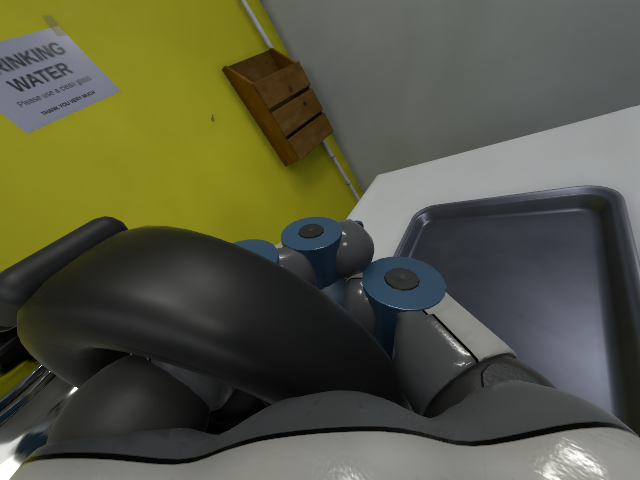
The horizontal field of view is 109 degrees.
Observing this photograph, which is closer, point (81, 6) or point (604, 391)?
point (604, 391)

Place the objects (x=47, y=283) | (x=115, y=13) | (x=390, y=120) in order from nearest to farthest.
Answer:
(x=47, y=283) → (x=115, y=13) → (x=390, y=120)

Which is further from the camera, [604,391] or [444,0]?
[444,0]

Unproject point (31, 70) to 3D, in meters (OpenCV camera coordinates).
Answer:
(-0.627, -0.368, 0.499)

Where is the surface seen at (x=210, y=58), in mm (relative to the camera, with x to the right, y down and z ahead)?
(-358, -594, 751)

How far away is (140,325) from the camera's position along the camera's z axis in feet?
0.118

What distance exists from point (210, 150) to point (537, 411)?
0.870 meters

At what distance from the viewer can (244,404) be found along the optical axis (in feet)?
0.216

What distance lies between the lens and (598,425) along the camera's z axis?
31 millimetres

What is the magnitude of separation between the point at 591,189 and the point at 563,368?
0.226 meters

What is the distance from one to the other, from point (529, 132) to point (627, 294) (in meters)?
0.783

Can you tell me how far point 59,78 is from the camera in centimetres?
52.6

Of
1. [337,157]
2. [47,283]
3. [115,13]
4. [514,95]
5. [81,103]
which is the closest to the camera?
[47,283]

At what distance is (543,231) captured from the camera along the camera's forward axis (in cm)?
28.5

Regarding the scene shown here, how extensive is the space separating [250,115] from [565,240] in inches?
35.90

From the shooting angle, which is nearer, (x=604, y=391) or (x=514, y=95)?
(x=604, y=391)

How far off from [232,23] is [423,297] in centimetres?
112.0

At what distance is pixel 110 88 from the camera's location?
58.4 cm

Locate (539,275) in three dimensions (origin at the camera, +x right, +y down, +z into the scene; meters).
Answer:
(0.240, 0.039, 0.251)

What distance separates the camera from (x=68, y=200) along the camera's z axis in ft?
1.746

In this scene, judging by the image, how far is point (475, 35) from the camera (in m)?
0.646

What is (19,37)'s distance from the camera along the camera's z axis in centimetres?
48.9

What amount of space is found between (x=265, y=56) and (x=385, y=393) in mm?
1129
